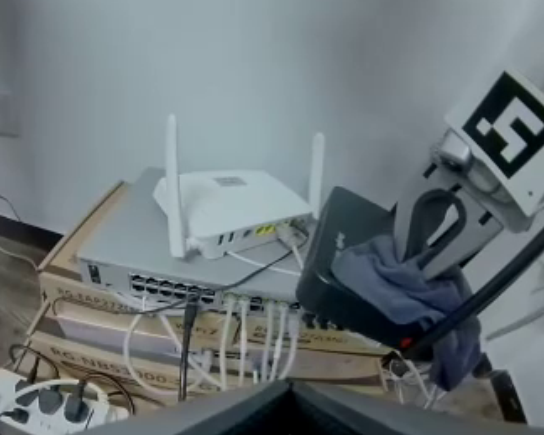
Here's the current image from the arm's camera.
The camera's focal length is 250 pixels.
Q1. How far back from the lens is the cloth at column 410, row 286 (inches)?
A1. 8.1

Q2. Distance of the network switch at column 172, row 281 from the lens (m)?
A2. 0.228

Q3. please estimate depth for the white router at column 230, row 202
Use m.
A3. 0.287

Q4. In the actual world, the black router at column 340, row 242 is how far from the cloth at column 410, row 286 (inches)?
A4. 3.4

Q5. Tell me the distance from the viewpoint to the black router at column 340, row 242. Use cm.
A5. 26.6

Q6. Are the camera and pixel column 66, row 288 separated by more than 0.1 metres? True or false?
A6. true

